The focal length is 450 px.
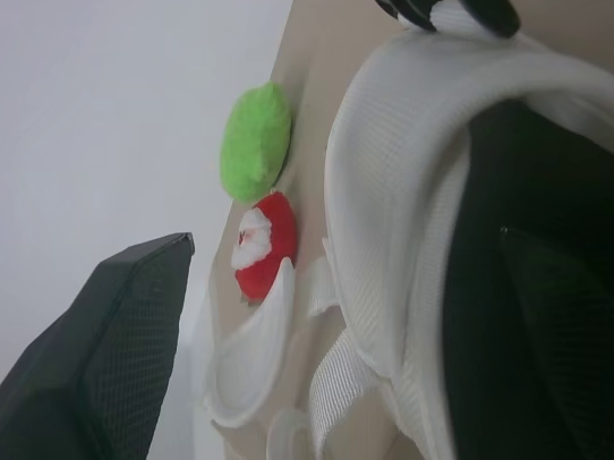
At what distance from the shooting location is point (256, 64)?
0.497 m

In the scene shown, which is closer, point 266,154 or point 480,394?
point 480,394

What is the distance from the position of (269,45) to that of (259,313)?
334 mm

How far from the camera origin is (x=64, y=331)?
0.203ft

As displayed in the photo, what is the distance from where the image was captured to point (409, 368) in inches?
3.53

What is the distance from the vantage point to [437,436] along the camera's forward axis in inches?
3.35

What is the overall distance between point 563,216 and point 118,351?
8.1 cm

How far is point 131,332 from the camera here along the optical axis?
0.219 ft

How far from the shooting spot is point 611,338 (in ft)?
0.215

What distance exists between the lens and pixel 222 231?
58.7cm

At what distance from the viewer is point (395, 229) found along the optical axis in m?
0.089

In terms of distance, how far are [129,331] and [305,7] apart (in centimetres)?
43.7

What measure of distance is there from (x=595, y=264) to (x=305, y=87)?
1.118 feet

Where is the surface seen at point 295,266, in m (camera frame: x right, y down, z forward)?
(-0.008, 0.025, 0.308)

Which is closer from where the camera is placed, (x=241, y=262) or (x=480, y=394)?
(x=480, y=394)

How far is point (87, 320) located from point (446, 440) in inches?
2.63

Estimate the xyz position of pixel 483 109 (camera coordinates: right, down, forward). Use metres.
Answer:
(0.033, -0.023, 0.083)

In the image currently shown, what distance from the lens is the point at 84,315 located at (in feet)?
0.208

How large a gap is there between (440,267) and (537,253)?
1.8 centimetres

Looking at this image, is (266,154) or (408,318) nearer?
(408,318)

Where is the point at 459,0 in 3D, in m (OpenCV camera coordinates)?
(0.031, -0.047, 0.090)
